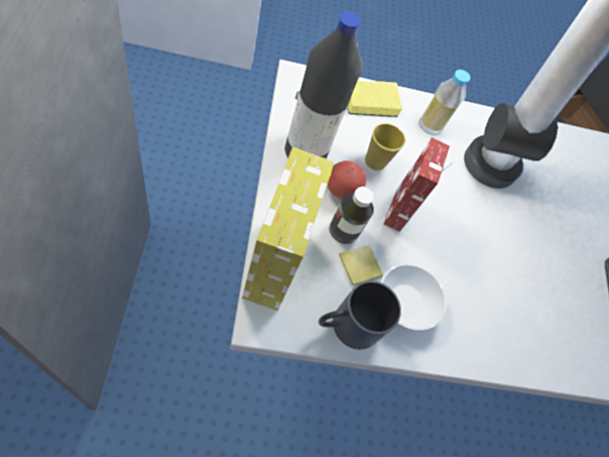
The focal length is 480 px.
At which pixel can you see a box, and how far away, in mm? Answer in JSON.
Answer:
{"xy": [417, 184], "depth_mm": 784}

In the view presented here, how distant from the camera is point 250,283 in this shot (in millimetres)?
724

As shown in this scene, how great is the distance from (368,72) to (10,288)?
2074 millimetres

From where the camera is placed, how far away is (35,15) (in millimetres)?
668

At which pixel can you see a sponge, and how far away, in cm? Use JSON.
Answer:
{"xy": [375, 100], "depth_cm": 101.9}

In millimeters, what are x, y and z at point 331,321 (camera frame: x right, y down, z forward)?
(44, 148, 771)

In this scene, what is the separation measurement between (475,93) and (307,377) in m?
1.756

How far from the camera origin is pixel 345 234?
842 mm

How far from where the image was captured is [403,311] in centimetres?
82.8

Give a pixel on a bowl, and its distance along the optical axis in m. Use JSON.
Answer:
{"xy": [416, 296], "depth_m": 0.847}

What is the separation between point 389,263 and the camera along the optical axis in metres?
0.871

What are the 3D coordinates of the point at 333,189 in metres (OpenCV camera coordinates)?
(0.053, -0.072, 0.878)

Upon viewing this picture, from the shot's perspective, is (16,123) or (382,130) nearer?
(16,123)

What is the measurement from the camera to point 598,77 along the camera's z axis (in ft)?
5.234

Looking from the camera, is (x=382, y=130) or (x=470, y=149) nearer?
(x=382, y=130)

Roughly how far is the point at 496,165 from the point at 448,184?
0.104 meters

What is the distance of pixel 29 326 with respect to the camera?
33.44 inches

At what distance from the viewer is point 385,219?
2.970ft

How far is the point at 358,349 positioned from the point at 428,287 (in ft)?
0.566

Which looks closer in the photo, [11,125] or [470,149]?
[11,125]
